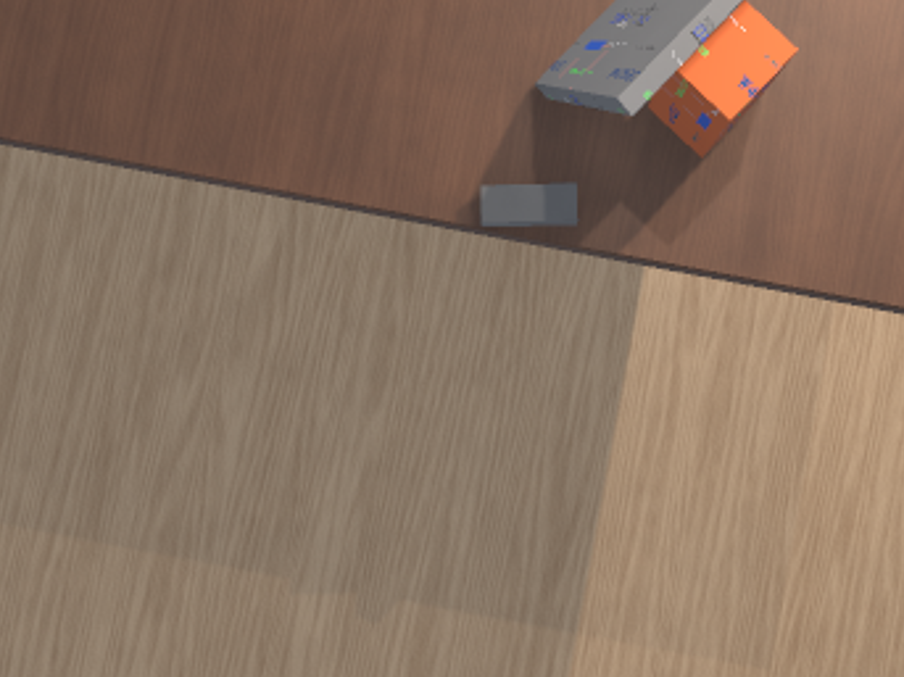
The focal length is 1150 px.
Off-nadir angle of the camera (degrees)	5°
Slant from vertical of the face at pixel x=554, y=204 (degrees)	90°
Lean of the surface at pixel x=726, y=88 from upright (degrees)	90°
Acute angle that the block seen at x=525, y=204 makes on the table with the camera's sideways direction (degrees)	1°
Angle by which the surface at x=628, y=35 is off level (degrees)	63°
